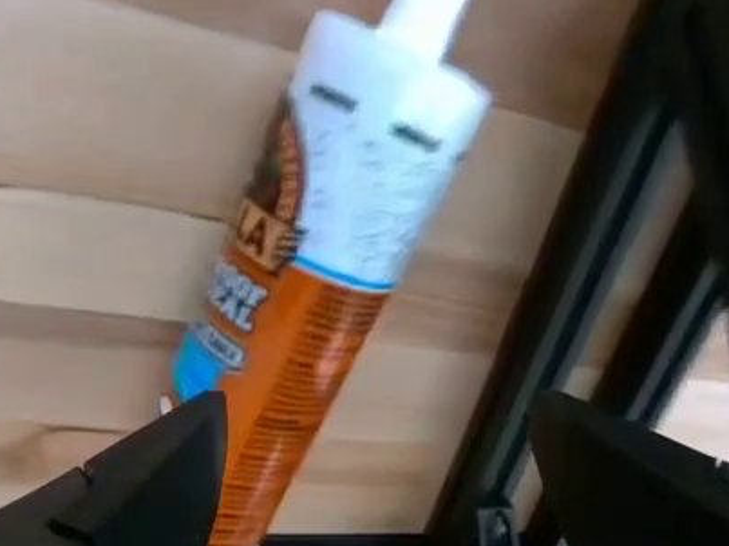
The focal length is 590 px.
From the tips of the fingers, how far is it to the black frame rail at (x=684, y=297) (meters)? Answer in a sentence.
Measured from the fingertips, the black frame rail at (x=684, y=297) is 0.161 meters away.
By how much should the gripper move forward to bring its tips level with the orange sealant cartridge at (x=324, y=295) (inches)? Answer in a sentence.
Moving straight along its axis, the tool tip reaches the level of the orange sealant cartridge at (x=324, y=295) after 1.7 inches.
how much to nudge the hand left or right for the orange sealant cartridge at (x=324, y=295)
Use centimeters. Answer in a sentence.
The arm's lateral step to align the jaws with the orange sealant cartridge at (x=324, y=295) is 1.3 centimeters left.
